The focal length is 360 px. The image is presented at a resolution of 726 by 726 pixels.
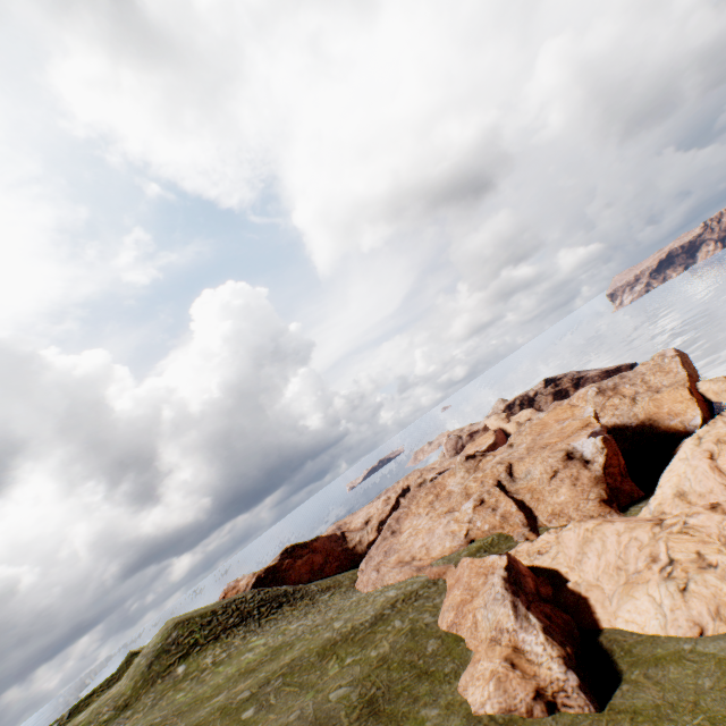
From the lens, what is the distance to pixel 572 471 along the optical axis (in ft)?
116

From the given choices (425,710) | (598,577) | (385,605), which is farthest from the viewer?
(385,605)

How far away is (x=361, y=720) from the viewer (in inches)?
617

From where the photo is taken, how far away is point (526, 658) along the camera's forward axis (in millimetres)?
15164

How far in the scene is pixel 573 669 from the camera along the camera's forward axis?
13.8 meters

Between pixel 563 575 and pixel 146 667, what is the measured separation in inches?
1656

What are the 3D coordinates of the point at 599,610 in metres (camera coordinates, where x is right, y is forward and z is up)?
(11.65, 17.88, -12.21)

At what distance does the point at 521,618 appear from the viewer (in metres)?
17.0

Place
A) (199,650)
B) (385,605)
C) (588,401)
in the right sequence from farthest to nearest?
1. (588,401)
2. (199,650)
3. (385,605)

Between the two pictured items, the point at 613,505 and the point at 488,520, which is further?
the point at 488,520

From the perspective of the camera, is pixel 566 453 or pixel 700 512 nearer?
pixel 700 512

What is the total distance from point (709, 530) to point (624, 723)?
9344mm

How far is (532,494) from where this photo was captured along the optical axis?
3919cm

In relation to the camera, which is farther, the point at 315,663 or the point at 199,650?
the point at 199,650

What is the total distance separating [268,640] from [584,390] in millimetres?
66108

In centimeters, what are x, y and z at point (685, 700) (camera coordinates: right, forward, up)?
(993, 1116, -1038)

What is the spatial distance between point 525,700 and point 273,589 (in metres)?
41.3

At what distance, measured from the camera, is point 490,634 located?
60.0ft

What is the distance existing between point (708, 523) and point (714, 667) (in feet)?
21.3

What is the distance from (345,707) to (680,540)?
57.2 feet

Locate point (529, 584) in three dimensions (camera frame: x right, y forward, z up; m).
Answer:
(9.51, 20.78, -12.70)

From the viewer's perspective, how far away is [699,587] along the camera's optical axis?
1470 centimetres

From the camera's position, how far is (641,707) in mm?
11688
